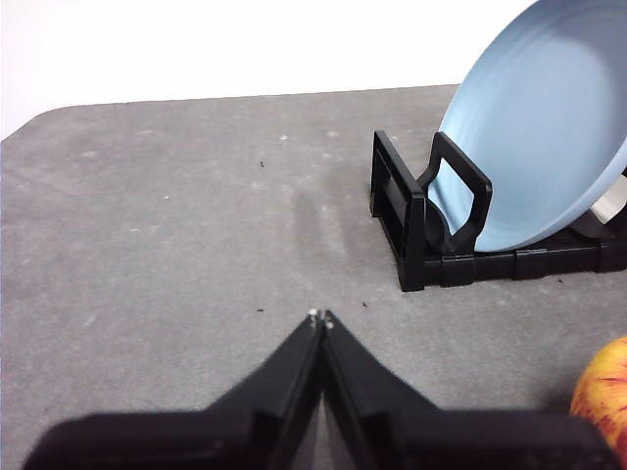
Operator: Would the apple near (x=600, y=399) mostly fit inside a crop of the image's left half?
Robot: no
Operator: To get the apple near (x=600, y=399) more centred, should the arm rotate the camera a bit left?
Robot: no
